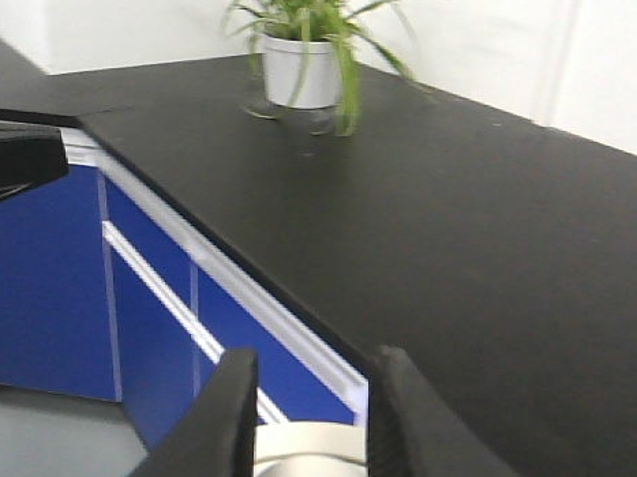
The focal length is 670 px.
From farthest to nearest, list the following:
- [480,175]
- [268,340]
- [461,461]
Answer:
[480,175]
[268,340]
[461,461]

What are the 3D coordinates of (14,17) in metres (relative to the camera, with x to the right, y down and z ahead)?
(-0.705, -0.515, 1.544)

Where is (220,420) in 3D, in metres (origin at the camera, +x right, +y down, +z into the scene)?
(-0.014, 0.025, 0.093)

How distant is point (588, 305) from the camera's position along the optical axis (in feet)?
2.381

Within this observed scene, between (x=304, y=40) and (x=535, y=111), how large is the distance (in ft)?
1.527

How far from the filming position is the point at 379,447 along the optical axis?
0.103 m

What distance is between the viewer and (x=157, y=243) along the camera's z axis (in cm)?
111.6

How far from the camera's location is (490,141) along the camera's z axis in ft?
3.880

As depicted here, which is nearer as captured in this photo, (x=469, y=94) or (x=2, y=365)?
(x=469, y=94)

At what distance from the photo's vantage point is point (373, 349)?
25.11 inches

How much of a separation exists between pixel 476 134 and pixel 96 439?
1060 mm

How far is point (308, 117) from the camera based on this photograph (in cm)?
124.0

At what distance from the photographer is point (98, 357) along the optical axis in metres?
1.495

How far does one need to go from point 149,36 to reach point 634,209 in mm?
1078

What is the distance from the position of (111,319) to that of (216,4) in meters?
0.762

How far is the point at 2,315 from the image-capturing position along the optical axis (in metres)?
1.471

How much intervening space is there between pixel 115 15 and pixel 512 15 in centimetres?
82.7

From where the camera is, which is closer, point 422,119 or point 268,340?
point 268,340

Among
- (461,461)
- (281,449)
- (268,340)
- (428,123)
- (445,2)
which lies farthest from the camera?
(445,2)

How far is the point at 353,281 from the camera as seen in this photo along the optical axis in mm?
747

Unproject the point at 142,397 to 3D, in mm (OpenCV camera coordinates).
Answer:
(-364, 331, 1388)

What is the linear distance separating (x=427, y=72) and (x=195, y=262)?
77.5 cm

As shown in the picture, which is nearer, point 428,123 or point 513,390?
point 513,390
